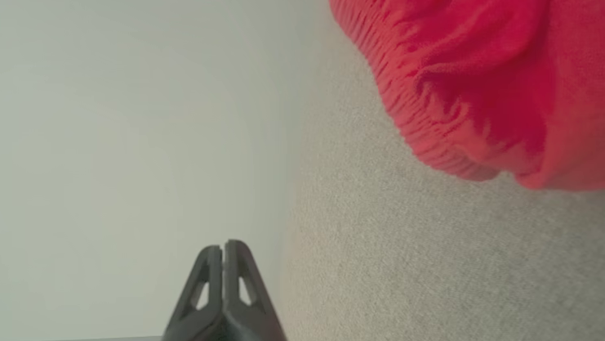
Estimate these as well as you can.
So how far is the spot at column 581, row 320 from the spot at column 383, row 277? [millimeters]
120mm
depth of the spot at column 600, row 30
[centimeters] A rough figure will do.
11cm
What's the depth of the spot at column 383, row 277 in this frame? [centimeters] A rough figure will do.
26cm
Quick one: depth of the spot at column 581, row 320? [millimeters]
148mm
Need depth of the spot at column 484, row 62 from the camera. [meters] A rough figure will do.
0.13m
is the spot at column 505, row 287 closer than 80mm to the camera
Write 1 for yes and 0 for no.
0
